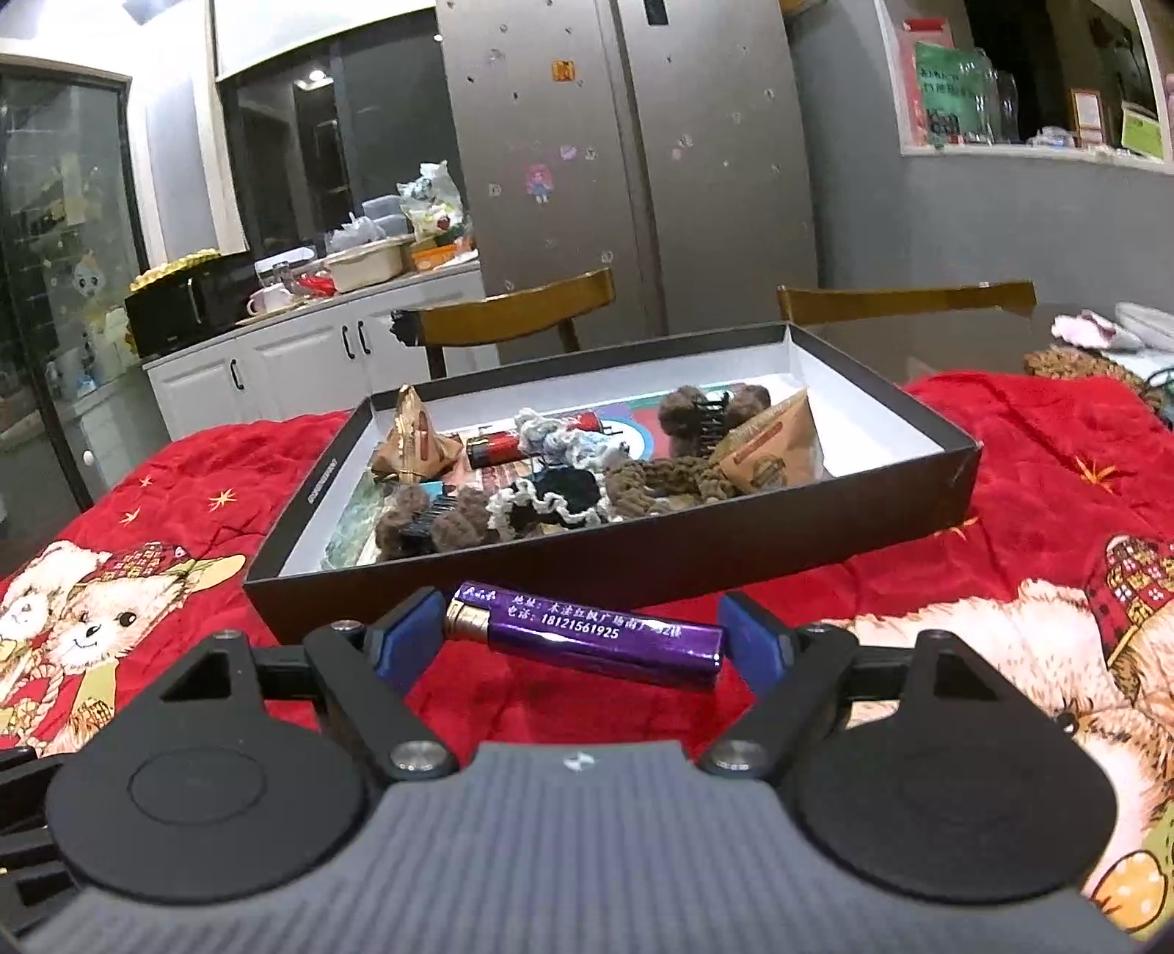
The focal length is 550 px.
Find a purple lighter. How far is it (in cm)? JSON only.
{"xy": [564, 634], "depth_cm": 13.1}
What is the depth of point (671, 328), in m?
1.382
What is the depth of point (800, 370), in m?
0.359
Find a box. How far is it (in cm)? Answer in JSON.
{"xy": [902, 468], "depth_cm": 18.7}
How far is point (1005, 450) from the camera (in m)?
0.244
